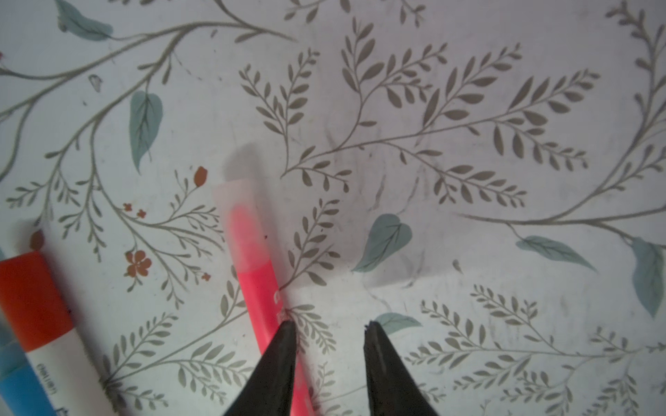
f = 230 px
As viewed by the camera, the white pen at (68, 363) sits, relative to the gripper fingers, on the left.
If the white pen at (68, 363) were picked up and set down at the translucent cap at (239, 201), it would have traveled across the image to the right.
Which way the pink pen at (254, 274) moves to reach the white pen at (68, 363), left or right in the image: left.
